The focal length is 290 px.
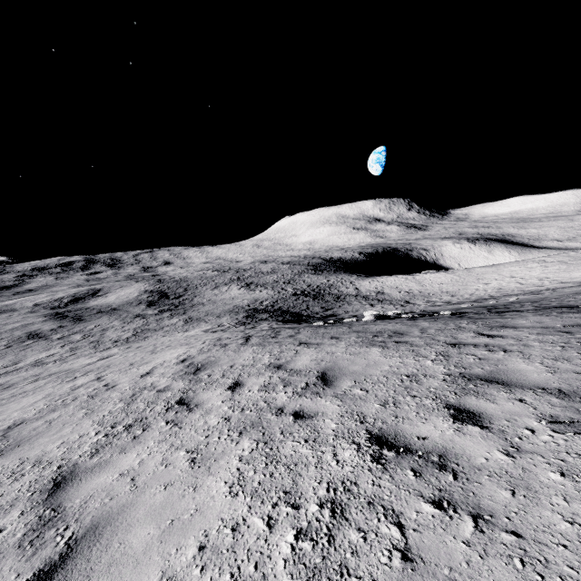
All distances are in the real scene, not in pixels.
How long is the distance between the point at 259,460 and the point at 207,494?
606mm

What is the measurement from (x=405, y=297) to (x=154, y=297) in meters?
47.9

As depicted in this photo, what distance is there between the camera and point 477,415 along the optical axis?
10.8 feet

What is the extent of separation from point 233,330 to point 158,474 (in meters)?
18.0

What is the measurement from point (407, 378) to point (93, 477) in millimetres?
4566

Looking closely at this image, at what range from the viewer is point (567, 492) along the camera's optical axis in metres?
2.11

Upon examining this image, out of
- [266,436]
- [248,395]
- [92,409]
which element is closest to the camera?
[266,436]

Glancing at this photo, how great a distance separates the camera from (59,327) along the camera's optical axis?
38.6 meters

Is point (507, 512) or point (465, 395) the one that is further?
point (465, 395)

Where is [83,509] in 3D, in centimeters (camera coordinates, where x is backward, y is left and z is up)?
(-301, 215, -227)

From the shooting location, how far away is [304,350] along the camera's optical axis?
25.5 feet

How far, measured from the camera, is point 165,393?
645 centimetres

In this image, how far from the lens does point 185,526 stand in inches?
97.9

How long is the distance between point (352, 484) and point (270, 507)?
734 mm

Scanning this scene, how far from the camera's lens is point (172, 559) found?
7.16ft

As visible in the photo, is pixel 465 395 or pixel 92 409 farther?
pixel 92 409

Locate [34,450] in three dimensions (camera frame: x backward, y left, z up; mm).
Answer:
(-4797, 4220, -2646)

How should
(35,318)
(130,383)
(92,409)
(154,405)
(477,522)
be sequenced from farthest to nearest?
1. (35,318)
2. (130,383)
3. (92,409)
4. (154,405)
5. (477,522)

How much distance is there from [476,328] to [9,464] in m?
10.0

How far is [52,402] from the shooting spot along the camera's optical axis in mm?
7758

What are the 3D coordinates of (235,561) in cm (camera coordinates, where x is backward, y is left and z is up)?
(-206, 39, -192)

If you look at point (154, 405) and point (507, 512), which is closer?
point (507, 512)

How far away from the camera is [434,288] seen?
43.2 meters
